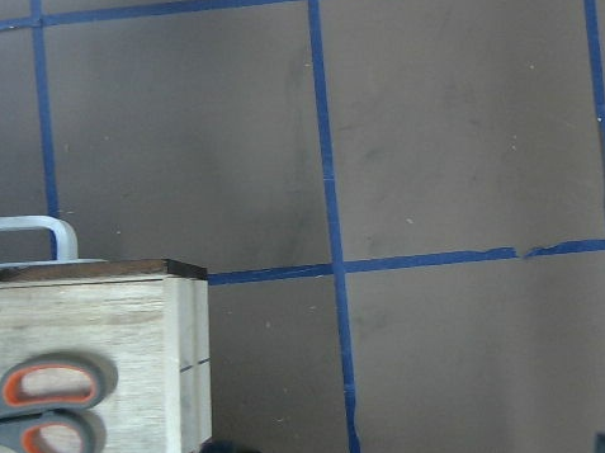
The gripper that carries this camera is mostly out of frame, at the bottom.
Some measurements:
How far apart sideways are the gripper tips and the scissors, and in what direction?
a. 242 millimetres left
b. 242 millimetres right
a

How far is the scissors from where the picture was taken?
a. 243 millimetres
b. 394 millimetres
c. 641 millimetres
b

